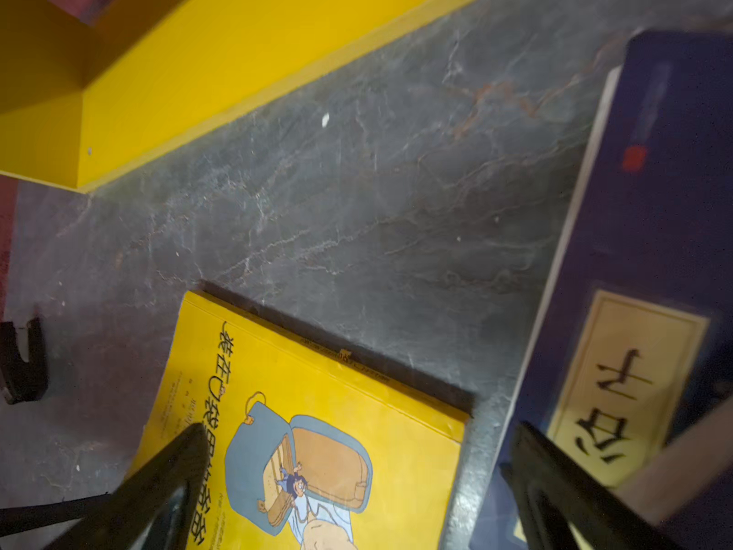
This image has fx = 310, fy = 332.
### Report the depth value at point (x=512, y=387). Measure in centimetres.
13.6

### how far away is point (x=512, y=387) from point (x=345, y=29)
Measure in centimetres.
19.7

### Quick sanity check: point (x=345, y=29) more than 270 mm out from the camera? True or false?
false

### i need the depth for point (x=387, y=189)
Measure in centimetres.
16.9

